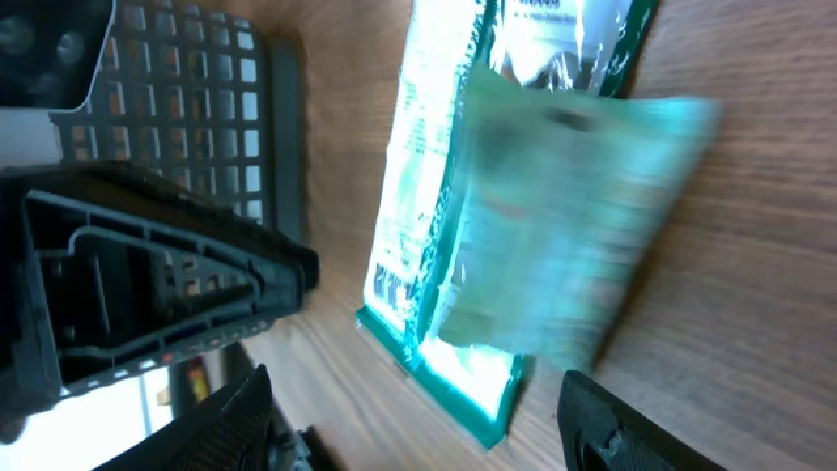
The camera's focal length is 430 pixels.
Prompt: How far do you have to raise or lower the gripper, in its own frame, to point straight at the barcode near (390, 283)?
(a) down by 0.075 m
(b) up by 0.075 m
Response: a

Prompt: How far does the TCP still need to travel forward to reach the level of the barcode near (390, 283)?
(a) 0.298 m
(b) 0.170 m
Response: b

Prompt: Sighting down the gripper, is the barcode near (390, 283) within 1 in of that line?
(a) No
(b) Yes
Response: a

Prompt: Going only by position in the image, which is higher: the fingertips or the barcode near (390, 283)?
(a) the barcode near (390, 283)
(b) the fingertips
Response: a

